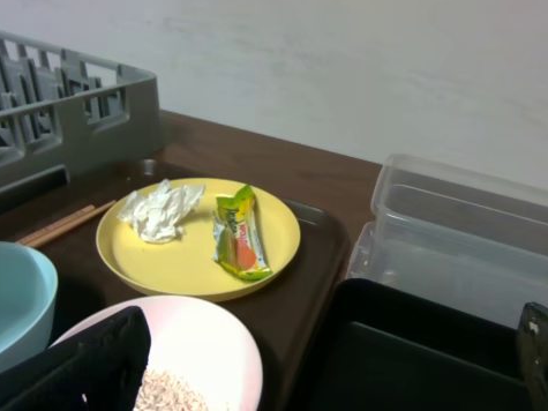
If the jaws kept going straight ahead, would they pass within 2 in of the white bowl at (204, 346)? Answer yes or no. no
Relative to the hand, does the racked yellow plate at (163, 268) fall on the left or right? left
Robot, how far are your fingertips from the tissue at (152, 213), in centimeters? 31.4 cm
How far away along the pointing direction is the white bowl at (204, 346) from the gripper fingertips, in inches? 4.3 in
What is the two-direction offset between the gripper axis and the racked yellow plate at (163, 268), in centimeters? 14.3 cm to the left, 11.7 cm down
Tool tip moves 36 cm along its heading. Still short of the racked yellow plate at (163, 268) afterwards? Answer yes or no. no
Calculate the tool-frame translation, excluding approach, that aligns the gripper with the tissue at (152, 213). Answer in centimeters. 16.8 cm to the left, 8.8 cm down
